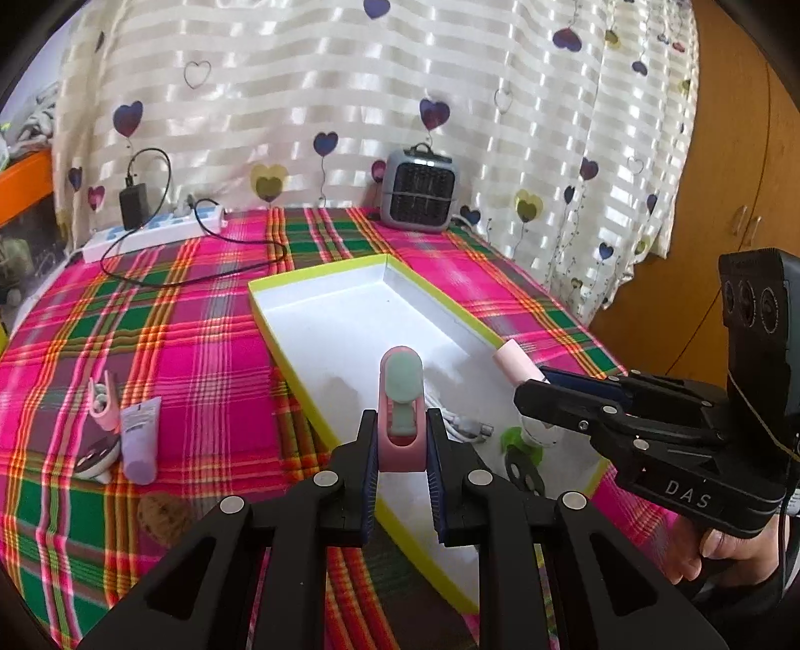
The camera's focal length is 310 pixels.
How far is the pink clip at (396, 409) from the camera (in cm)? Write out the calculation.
Actual size ≈ 1.7 cm
Edges: (378, 409), (425, 409)
Size in the image = 425 − 378 = 47 px
Depth = focal length × actual size ÷ size in the image = 310 × 1.7 ÷ 47 = 11.2 cm
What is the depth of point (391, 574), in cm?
12.5
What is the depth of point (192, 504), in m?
0.127
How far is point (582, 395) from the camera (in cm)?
12.1
